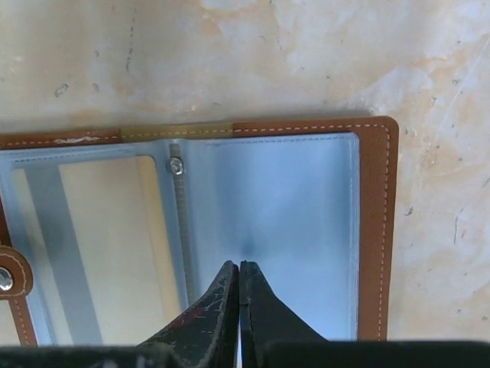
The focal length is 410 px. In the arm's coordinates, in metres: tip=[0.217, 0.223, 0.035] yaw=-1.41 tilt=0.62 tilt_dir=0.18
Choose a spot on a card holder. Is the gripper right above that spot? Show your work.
Card holder: at (125, 208)
Going straight down, the gripper lands at: (243, 253)
Offset right in the picture ≈ -0.046 m
Offset up in the picture ≈ 0.019 m
Picture right, in the arm's axes = (cos(yaw), sin(yaw)) = (cos(-1.41), sin(-1.41)) = (0.160, -0.987)
Picture up, in the arm's axes = (-sin(yaw), cos(yaw)) = (0.987, 0.160)
Move = offset right × picture right + offset up × picture up = -0.046 × (0.160, -0.987) + 0.019 × (0.987, 0.160) = (0.011, 0.048) m
Target = tip + move = (0.217, 0.223) + (0.011, 0.048) = (0.228, 0.271) m
Length of the move = √(0.011² + 0.048²) = 0.049 m
Lined up (within 0.02 m)? 0.049 ≥ 0.02, so no
